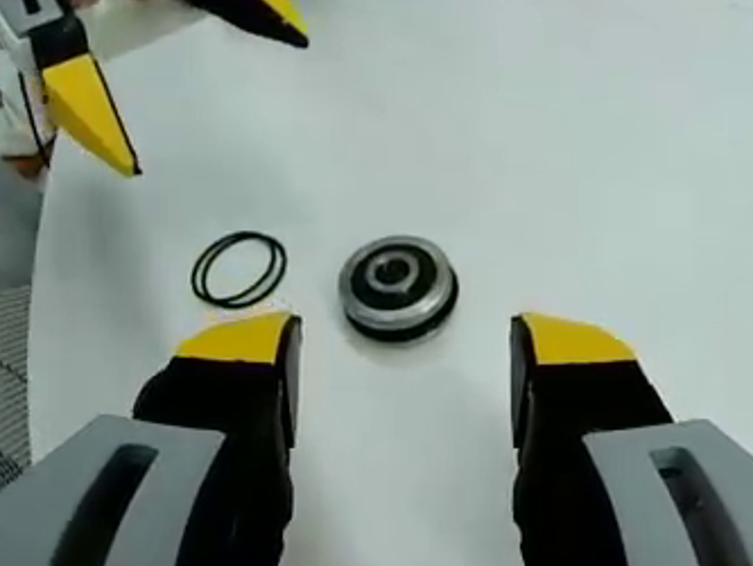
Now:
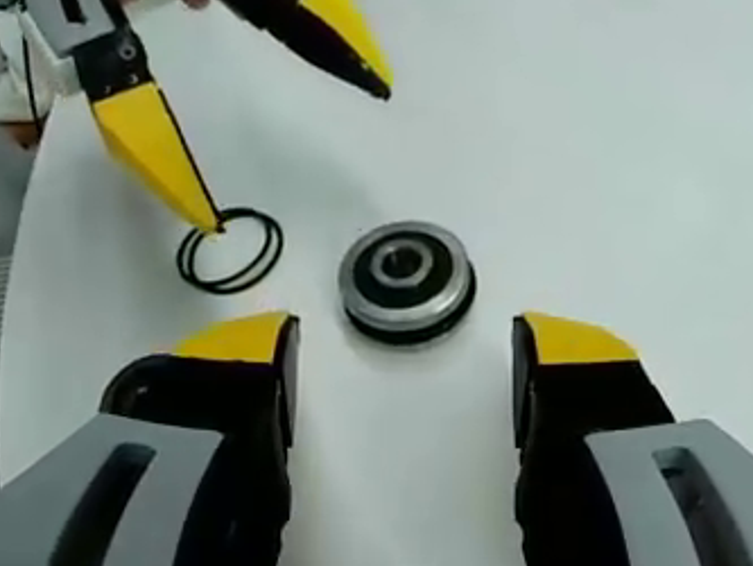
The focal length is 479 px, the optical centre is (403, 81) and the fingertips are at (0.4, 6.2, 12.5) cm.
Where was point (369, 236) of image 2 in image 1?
[364, 249]
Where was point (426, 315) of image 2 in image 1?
[415, 315]
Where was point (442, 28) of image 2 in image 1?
[421, 52]
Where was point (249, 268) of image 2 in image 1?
[257, 285]
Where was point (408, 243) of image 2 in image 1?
[398, 254]
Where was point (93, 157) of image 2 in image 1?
[99, 182]
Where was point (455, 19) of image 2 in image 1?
[434, 43]
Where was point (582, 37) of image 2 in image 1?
[555, 55]
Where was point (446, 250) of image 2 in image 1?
[430, 259]
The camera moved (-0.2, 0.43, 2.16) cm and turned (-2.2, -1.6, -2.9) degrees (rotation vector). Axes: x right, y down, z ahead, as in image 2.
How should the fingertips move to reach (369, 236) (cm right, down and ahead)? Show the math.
Same point in image 1: (364, 249)
Lens distortion: too large to triangulate
Estimated depth ≈ 15.8 cm
Right of the camera ≈ -1.2 cm
Down from the camera ≈ 5.3 cm
From the fingertips = (right, down, depth) - fingertips = (-1.2, 5.3, 15.8) - (0.4, 6.2, 12.5) = (-1.6, -0.9, 3.3) cm
Would closing now pinch that exact spot? no
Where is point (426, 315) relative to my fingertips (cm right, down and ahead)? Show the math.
Same point in image 1: (415, 315)
Lens distortion: too large to triangulate
Estimated depth ≈ 12.8 cm
Right of the camera ≈ 0.7 cm
Down from the camera ≈ 6.8 cm
From the fingertips = (right, down, depth) - fingertips = (0.7, 6.8, 12.8) - (0.4, 6.2, 12.5) = (0.3, 0.6, 0.3) cm
Would closing now pinch that exact spot? yes
